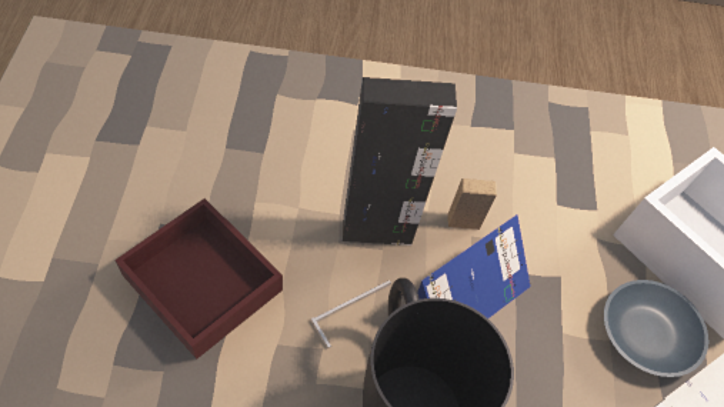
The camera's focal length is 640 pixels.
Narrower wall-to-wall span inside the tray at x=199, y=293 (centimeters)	8 cm
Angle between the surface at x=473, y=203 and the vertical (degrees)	0°
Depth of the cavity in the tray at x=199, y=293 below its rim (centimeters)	2 cm
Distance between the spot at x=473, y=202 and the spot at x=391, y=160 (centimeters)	11 cm
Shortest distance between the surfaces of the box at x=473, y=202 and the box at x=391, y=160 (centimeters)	3 cm
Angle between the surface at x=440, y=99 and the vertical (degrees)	88°
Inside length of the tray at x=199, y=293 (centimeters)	9 cm
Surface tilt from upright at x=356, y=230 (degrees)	0°
